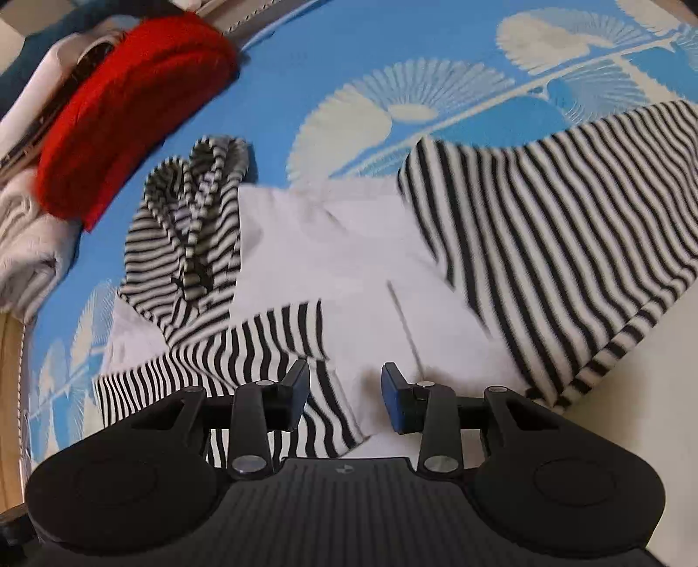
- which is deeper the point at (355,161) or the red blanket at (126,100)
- the red blanket at (126,100)
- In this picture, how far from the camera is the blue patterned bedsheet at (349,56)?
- 39.4 cm
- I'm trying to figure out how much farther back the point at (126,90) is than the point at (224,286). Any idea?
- 9.9 cm
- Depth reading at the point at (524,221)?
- 21.5 cm
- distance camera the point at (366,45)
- 38.9 cm
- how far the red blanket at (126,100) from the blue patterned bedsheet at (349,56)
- 44.0 cm
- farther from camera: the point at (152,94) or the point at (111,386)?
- the point at (152,94)
